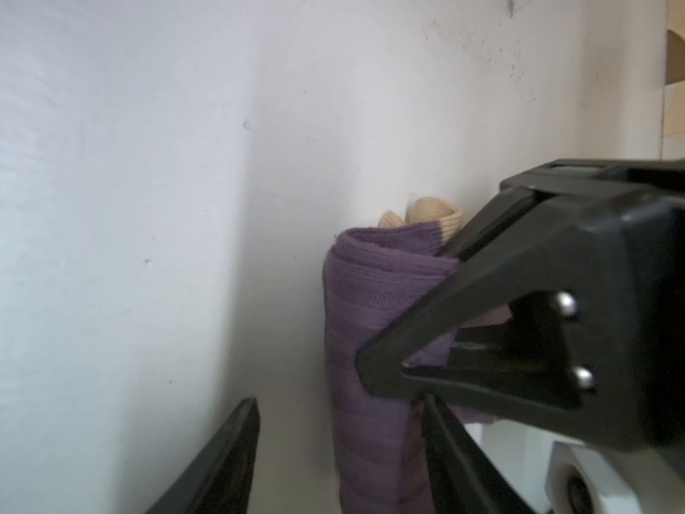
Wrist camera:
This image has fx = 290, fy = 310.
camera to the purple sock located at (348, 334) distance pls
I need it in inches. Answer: ~4 in
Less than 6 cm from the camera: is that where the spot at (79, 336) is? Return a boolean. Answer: False
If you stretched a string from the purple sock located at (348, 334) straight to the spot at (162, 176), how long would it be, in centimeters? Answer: ~8 cm
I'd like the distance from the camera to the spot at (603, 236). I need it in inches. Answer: ~3 in
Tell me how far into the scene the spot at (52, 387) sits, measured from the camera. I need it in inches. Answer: ~3 in
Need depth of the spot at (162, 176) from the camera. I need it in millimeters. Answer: ~86 mm
